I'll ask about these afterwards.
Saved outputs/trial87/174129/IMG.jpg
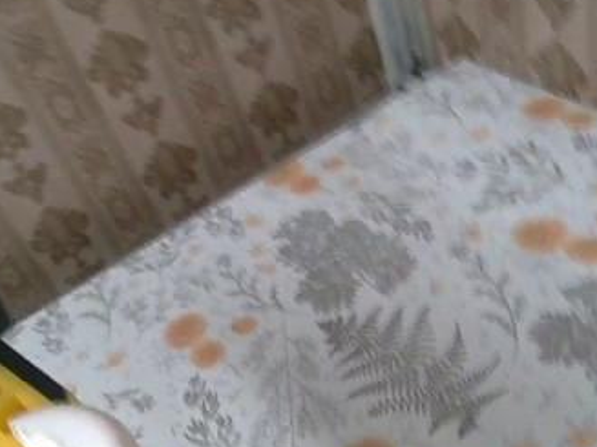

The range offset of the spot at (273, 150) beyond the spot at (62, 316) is 7 inches.
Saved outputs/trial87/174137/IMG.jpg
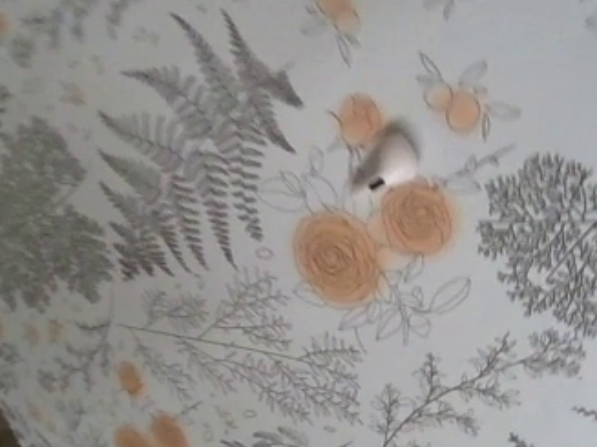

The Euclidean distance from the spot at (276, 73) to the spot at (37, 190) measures 7 inches.
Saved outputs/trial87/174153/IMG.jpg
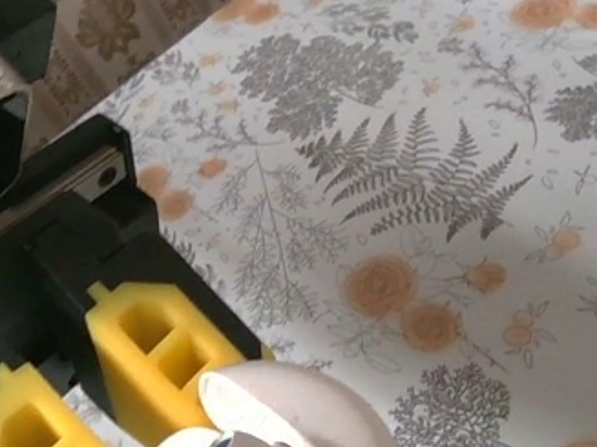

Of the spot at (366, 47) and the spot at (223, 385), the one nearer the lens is the spot at (223, 385).
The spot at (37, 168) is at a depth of 7 inches.
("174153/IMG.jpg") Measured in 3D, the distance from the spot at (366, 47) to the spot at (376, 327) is 10 inches.
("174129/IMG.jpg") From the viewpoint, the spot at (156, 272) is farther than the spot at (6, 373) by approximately 19 inches.
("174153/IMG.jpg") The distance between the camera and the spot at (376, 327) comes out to 15 inches.
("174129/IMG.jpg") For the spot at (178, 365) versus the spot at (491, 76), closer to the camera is the spot at (178, 365).
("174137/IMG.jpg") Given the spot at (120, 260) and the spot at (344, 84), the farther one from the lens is the spot at (120, 260).
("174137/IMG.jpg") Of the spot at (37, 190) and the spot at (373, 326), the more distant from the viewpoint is the spot at (37, 190).
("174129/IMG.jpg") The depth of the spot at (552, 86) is 29 inches.
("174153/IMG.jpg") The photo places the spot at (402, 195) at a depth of 17 inches.
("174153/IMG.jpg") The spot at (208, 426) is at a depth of 6 inches.
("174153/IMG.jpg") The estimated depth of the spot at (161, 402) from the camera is 6 inches.
